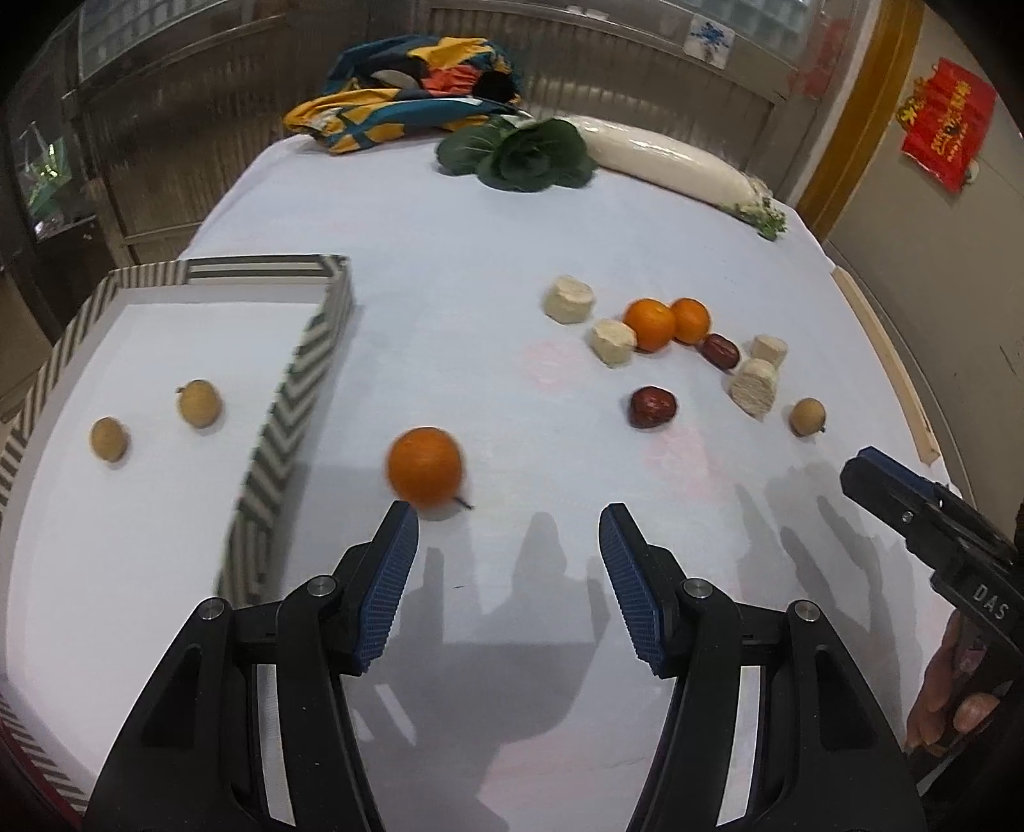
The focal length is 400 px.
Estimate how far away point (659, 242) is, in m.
0.322
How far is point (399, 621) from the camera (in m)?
0.134
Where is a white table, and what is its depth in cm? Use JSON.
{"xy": [448, 256], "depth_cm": 25.9}
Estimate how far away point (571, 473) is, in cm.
18.2
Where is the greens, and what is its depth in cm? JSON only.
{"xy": [519, 153], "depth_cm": 33.3}
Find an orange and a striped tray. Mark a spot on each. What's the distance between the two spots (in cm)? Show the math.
Orange: pixel (424, 466), depth ≈ 14.3 cm
Striped tray: pixel (301, 384), depth ≈ 16.0 cm
Difference across the image ≈ 7.0 cm
Depth difference = 16.0 - 14.3 = 1.7 cm
Distance = sqrt(difference across the image^2 + depth difference^2) = sqrt(7.0^2 + 1.7^2) = 7.2 cm
